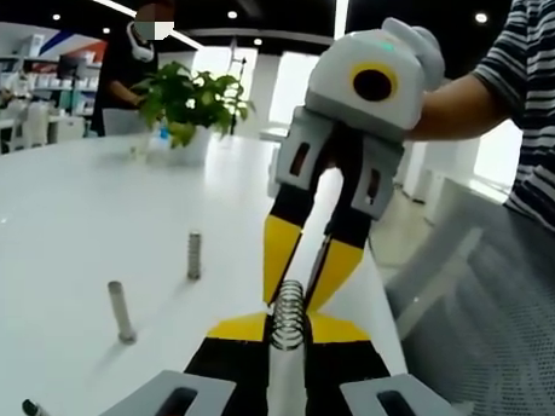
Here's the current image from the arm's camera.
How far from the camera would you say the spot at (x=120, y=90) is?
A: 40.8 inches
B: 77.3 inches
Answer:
A
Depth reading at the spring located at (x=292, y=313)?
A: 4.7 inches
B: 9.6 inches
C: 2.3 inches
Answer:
A
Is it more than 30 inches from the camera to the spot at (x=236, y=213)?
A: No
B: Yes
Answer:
A
